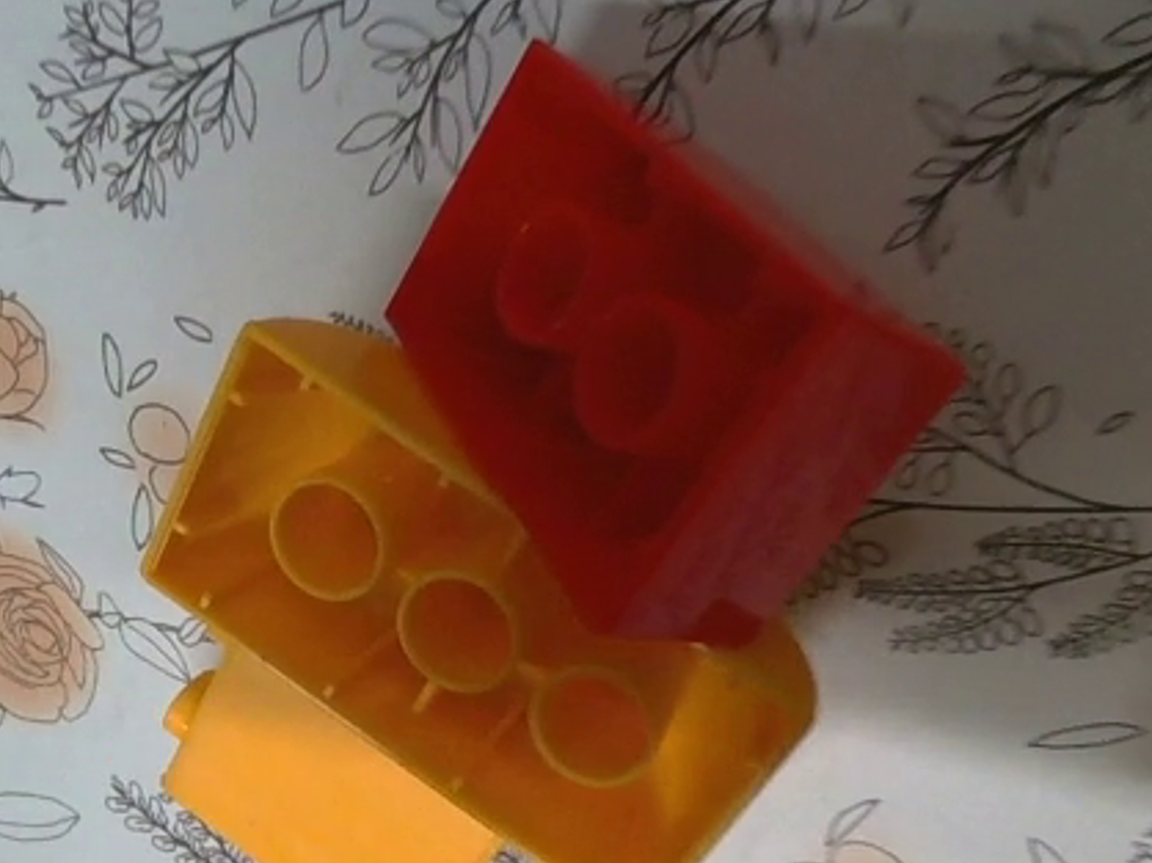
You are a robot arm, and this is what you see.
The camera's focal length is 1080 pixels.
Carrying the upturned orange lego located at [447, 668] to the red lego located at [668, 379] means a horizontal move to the right in the frame.
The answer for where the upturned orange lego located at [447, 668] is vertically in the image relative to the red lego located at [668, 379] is down.
